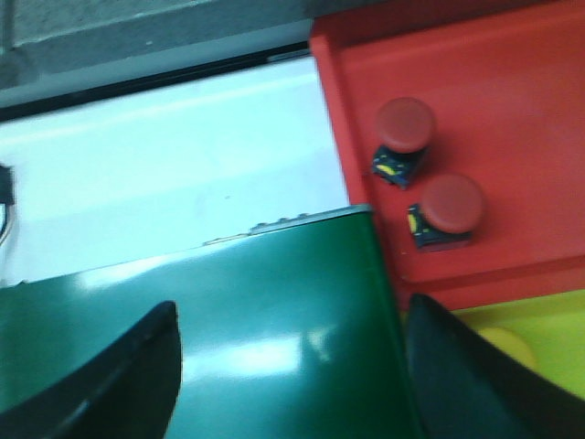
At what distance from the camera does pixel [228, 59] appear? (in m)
0.408 metres
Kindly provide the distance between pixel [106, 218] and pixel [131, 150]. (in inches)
2.5 inches
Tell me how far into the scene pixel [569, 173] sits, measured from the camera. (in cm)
33.9 centimetres
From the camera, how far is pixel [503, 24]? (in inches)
15.1 inches
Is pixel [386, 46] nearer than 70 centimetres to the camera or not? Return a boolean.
true
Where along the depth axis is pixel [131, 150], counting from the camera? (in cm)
39.8 centimetres
